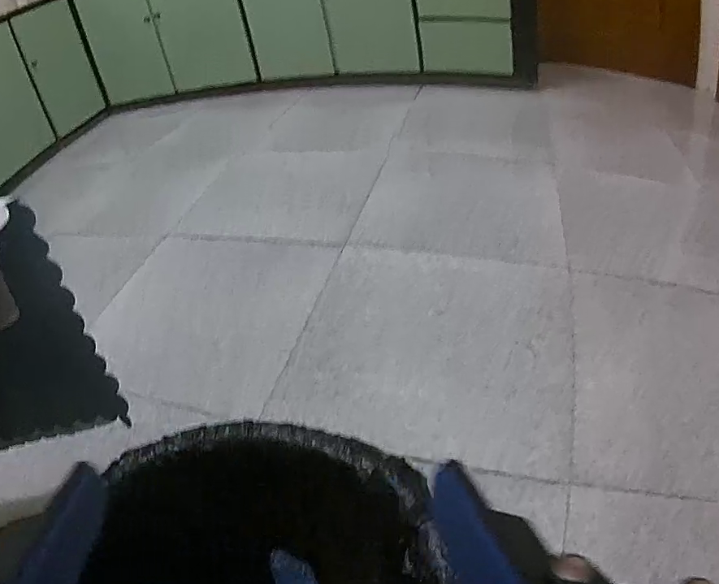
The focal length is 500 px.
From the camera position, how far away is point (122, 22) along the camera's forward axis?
6.422 ft

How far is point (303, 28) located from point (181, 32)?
588 mm

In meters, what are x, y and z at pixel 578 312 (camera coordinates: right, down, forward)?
(0.414, 0.029, 0.871)

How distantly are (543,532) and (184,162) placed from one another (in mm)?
1517

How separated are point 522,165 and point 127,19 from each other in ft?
6.239

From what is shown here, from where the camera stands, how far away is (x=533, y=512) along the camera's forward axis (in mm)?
596

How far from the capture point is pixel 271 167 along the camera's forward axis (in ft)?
4.765

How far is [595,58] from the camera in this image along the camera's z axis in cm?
202.5

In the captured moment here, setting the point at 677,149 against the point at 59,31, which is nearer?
the point at 677,149

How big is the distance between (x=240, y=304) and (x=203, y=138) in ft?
3.358

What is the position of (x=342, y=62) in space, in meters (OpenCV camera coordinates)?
(-0.038, -0.958, 1.924)

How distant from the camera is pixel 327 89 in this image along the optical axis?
1.968m

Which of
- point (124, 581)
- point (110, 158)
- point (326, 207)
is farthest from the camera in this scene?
point (110, 158)

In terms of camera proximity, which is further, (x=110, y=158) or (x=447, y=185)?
(x=110, y=158)

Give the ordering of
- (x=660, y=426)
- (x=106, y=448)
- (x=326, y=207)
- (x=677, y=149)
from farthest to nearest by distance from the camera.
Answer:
(x=677, y=149)
(x=326, y=207)
(x=106, y=448)
(x=660, y=426)

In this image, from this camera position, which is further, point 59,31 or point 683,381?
point 59,31

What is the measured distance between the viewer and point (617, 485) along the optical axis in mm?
608

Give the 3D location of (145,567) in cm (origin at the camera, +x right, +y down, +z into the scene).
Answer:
(-19.0, 25.4, 37.7)

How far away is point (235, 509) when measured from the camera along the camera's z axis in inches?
16.13

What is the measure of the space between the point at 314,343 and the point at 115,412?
38.2 centimetres

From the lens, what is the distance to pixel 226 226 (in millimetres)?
1224

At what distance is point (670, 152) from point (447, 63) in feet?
2.992

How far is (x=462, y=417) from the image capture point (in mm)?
728
